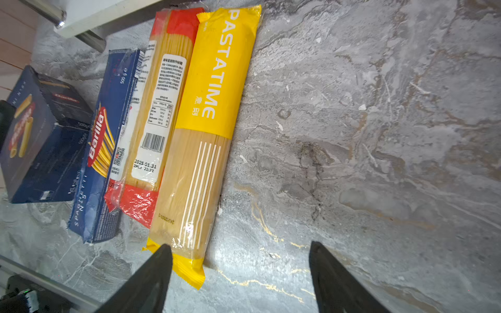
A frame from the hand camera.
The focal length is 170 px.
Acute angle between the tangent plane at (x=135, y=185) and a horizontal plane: 17°
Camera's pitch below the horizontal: 71°
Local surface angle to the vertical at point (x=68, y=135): 7°
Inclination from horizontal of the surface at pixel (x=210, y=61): 4°
